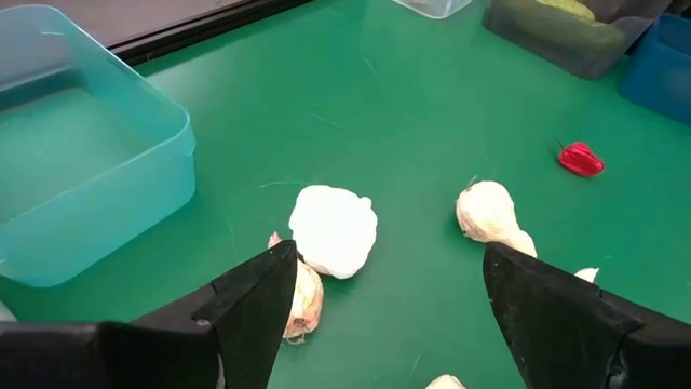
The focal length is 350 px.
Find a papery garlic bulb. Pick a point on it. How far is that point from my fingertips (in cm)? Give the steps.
Where the fingertips would meet: at (381, 259), depth ~ 11.0 cm
Papery garlic bulb: at (486, 215), depth ~ 25.0 cm
Forward = object depth - fingertip depth = 25.0 - 11.0 = 14.0 cm
Right of the fingertips ~ 8.8 cm
Down from the fingertips ~ -0.7 cm
Distance = sqrt(forward**2 + right**2 + down**2) = sqrt(14.0**2 + 8.8**2 + (-0.7)**2) = 16.6 cm
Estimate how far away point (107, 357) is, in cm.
3.8
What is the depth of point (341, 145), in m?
0.310
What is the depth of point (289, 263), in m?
0.105
